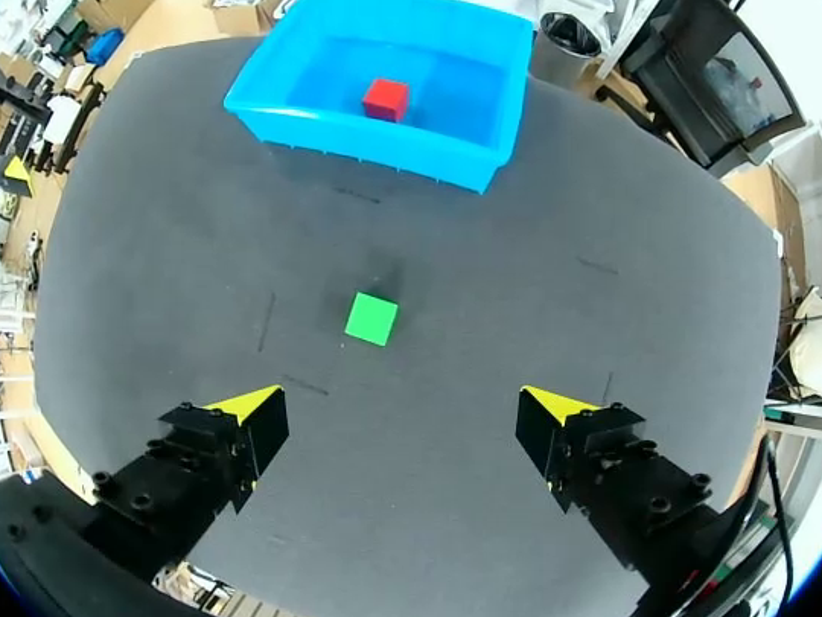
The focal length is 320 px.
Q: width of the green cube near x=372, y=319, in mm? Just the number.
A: 30
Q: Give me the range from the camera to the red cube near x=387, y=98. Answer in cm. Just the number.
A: 23.4
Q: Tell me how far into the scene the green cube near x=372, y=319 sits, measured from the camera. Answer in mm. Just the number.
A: 217
